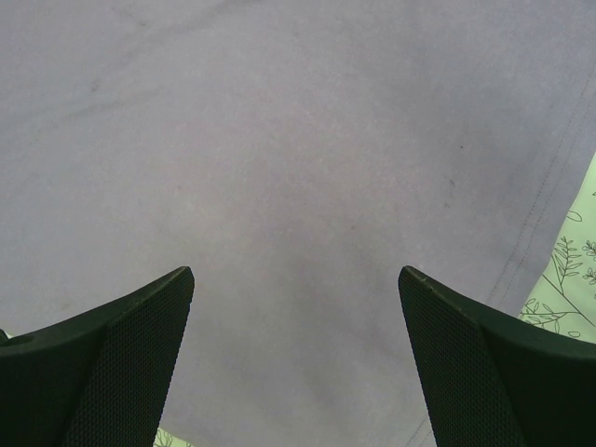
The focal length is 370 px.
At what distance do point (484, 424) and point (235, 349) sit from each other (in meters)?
0.190

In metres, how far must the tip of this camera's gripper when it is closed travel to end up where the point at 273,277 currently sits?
0.097

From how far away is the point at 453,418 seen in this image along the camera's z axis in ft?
0.318

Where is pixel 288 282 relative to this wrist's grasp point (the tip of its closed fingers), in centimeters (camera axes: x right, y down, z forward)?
(-0.5, 1.7, 9.3)

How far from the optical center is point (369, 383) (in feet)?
0.762

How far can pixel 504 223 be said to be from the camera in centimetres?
22.1

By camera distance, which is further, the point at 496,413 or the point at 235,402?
the point at 235,402

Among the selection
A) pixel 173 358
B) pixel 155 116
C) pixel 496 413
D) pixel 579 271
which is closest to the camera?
pixel 496 413

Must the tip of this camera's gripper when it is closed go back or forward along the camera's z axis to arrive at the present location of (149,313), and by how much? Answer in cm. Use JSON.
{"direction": "back", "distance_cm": 4.3}

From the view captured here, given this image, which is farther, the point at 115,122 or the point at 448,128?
the point at 115,122

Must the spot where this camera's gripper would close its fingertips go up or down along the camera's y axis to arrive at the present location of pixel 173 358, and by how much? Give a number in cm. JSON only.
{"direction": "down", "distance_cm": 2.7}

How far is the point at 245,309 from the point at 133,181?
0.122 m

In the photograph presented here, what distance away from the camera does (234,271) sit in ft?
0.815

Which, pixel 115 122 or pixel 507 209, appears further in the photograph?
pixel 115 122

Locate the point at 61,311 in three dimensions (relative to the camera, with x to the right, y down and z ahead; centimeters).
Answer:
(-17.5, 6.2, 26.9)

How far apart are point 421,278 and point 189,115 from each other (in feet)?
0.658

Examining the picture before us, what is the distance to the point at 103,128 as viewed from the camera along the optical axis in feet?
0.876

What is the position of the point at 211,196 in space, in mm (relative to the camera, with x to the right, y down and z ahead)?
(-60, -22, 252)

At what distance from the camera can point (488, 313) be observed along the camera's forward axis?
0.094 meters

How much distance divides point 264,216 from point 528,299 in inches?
6.76

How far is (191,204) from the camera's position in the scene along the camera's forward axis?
254 millimetres

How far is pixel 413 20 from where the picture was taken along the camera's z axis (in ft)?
0.765

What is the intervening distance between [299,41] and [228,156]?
0.091 meters

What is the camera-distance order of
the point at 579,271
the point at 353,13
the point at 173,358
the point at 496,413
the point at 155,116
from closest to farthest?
the point at 496,413 < the point at 173,358 < the point at 579,271 < the point at 353,13 < the point at 155,116

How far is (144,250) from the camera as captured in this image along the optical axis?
25.9 centimetres

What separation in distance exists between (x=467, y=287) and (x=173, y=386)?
0.679ft

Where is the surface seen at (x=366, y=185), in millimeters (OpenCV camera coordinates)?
(44, -27, 235)
